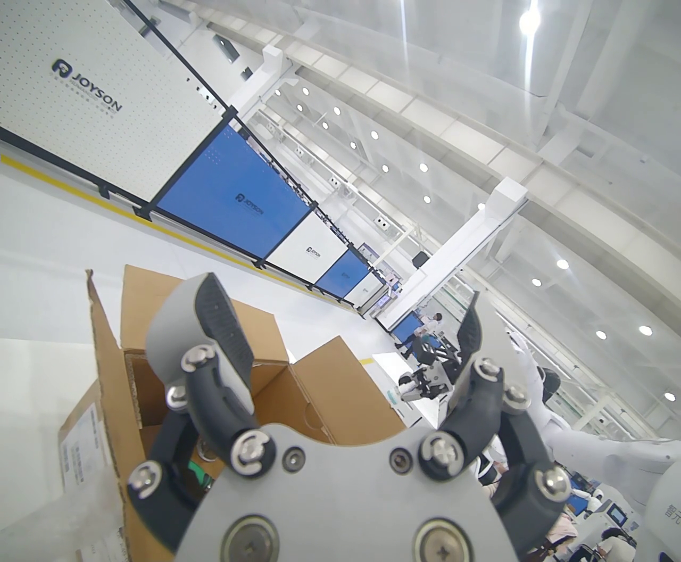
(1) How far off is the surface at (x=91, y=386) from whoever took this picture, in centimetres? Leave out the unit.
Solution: 26.8
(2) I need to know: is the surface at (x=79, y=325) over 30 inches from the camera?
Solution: yes
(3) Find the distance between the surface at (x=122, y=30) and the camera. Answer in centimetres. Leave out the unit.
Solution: 127.0
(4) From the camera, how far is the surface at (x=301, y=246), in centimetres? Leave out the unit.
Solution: 363.6
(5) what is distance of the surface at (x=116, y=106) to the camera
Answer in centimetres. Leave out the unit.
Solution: 149.0
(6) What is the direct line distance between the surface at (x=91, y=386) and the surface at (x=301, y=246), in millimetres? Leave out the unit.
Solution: 3442
